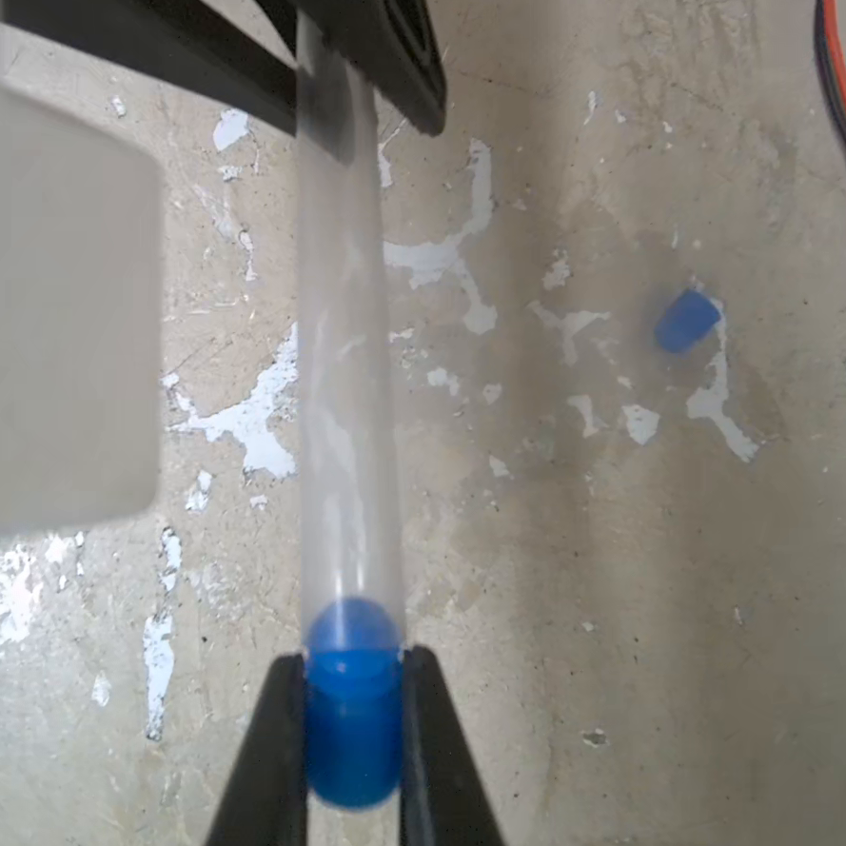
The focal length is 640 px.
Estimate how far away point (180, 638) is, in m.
0.231
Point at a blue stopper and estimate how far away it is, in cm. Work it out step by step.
Pixel: (356, 654)
Opposite edges: (306, 703), (401, 703)
Size in pixels = 401 − 306 = 95 px
True size ≈ 1.2 cm
Depth = focal length × true size / size in pixels = 640 × 1.2 / 95 = 8.1 cm
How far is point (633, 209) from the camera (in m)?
0.256
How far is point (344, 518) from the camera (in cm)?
9.1
